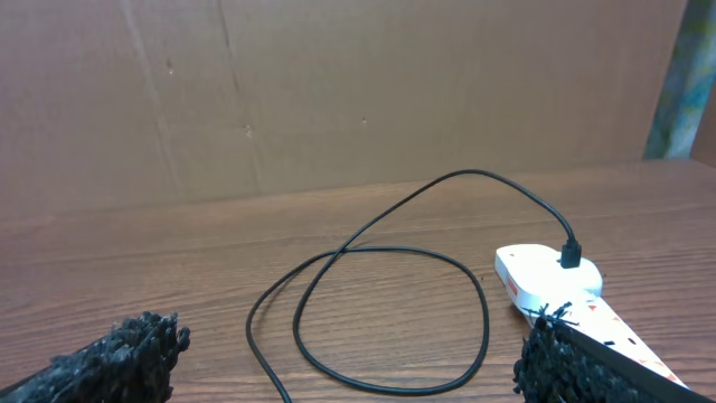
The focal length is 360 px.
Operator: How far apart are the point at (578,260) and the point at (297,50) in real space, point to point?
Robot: Just about 46.0 centimeters.
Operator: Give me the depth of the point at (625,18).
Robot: Approximately 52.0 centimeters.
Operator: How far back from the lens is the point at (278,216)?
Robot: The camera is 56.6 centimeters from the point at (278,216).
